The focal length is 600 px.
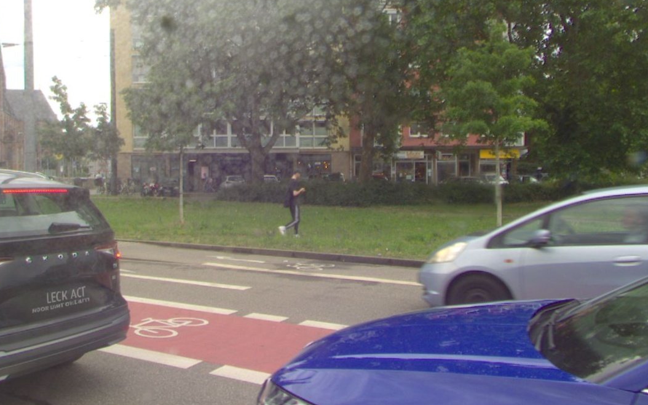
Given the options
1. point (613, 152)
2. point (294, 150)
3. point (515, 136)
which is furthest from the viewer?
point (294, 150)

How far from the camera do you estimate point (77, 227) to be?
394 centimetres

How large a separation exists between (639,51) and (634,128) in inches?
126

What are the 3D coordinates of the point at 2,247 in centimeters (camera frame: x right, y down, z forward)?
(-188, 26, 332)

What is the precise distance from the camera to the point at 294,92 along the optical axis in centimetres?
2641

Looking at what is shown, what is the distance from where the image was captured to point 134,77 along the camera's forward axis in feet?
161

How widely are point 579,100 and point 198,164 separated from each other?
31.5 meters

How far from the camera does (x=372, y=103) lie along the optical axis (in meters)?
31.5

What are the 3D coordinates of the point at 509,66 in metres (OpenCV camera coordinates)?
(4.08, -2.94, 14.06)

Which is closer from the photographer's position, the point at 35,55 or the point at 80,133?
the point at 35,55

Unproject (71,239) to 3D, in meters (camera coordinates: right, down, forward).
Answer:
(-1.65, 0.24, 3.77)

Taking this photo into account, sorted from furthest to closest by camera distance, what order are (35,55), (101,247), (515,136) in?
(35,55)
(515,136)
(101,247)

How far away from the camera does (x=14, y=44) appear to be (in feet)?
69.5

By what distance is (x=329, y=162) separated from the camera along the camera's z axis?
56979mm

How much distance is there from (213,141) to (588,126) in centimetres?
3035

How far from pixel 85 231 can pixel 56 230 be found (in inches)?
7.4

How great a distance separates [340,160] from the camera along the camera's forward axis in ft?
170

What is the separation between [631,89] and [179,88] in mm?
23336

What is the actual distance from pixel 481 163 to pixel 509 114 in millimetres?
40835

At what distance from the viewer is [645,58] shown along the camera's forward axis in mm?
25403

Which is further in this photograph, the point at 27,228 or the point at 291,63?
the point at 291,63

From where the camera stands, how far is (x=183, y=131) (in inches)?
695

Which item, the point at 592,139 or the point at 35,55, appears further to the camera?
the point at 592,139
